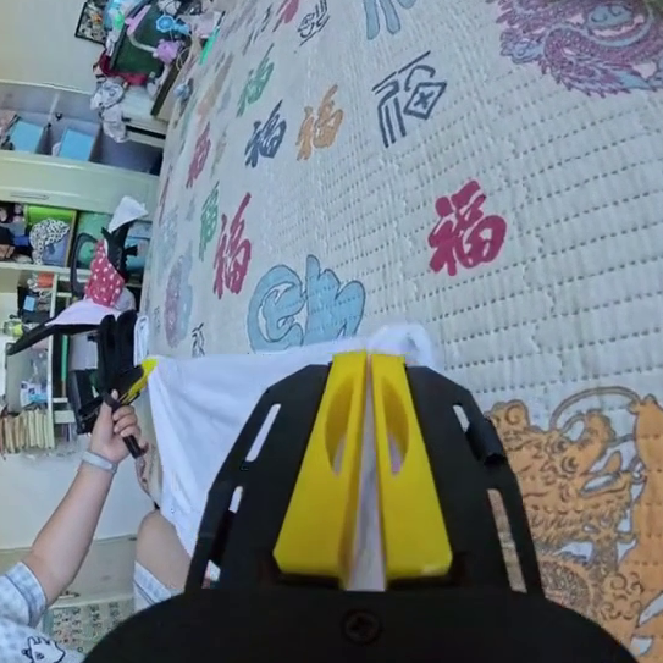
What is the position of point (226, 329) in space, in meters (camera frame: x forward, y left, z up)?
(0.392, 0.122, 0.004)

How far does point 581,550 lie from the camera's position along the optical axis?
0.335ft

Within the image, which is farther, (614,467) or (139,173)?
(139,173)

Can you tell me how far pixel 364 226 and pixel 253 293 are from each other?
0.511 ft

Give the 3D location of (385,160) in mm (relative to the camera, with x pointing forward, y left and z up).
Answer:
(216, -34, 116)

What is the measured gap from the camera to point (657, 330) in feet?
0.308

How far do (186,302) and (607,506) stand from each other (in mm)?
578

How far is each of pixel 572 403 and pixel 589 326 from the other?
3.3 centimetres

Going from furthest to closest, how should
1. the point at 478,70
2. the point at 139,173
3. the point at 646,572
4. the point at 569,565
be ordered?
the point at 139,173
the point at 478,70
the point at 569,565
the point at 646,572

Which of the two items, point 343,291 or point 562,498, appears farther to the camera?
point 343,291

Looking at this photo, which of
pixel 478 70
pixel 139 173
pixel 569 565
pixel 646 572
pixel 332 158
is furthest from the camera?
pixel 139 173

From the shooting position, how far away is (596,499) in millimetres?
103

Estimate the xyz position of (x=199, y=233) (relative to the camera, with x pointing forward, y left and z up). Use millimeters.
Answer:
(521, 211, 157)

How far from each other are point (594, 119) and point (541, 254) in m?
0.074

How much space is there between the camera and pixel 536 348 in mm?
132

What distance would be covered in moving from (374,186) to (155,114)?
6.974 ft

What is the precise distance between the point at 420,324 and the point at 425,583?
14.7 cm

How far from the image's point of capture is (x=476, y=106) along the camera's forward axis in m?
0.162

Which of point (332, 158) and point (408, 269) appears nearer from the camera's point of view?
point (408, 269)

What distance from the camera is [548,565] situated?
11.1cm

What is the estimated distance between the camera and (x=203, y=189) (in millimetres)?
544

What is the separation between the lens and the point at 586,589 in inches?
3.75

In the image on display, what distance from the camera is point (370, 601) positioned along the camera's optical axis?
44 mm
